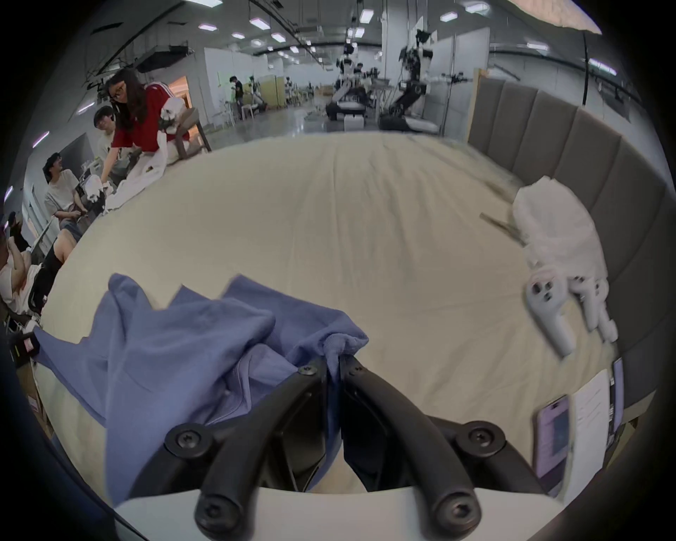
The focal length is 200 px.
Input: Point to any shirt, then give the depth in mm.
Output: (176,347), 154 mm
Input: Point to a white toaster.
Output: white toaster not visible
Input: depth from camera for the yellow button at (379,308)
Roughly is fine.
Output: yellow button not visible
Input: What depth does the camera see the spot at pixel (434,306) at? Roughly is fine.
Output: 204 mm
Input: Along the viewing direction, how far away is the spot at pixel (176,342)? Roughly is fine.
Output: 161 mm
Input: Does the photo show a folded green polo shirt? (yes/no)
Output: no
